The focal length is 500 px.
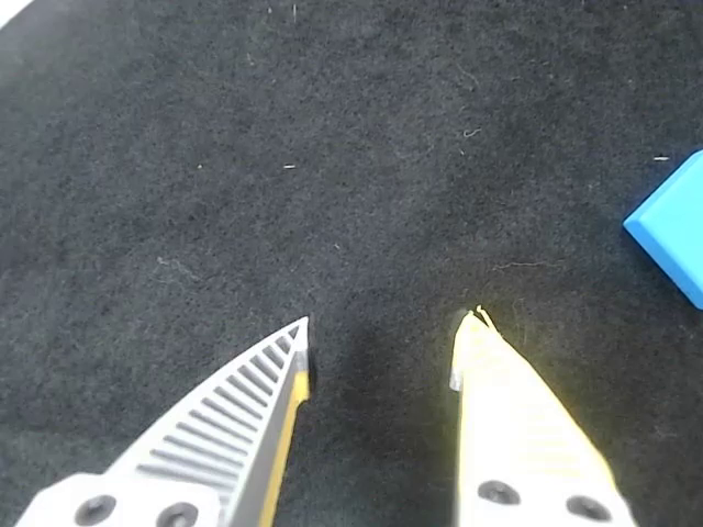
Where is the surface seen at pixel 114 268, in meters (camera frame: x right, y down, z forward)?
(-0.066, 0.003, 0.148)

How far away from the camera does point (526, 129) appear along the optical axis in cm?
15.5

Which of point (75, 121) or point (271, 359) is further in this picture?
point (75, 121)

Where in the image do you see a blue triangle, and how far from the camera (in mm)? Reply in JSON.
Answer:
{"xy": [670, 236], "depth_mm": 141}

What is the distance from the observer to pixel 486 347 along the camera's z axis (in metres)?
0.12

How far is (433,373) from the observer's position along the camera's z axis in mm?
145

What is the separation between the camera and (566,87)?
0.16 m

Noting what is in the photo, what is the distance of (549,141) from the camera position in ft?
0.51

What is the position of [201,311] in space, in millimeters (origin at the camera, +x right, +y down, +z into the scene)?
(-40, 16, 147)

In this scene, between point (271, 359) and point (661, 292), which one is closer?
point (271, 359)

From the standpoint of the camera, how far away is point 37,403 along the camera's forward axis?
0.468 feet

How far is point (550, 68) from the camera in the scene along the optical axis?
0.16m

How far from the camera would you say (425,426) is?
14.3 centimetres

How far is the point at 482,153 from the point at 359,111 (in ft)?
0.13

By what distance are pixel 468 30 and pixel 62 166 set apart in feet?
0.43

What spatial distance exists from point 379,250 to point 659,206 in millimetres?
80

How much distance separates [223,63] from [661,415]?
16.8 cm
